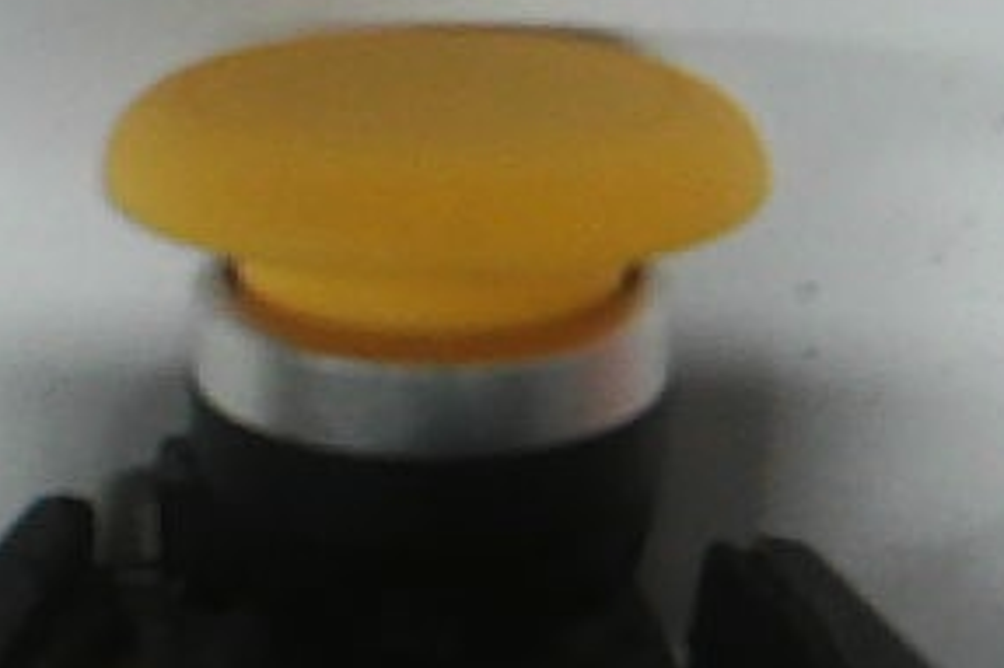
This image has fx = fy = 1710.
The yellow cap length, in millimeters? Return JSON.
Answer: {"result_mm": 42}
